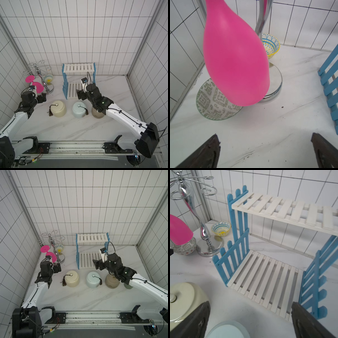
Operator: distance left right from fingers to the grey-green patterned bowl seen at (212, 101)? A rough figure will do. Don't use digits.
Robot: Thirteen centimetres to the left.
Operator: Forward gap along the gripper's axis between gripper tips and the grey-green patterned bowl seen at (212, 101)? A rough figure will do. Don't use digits.
Robot: Fourteen centimetres.
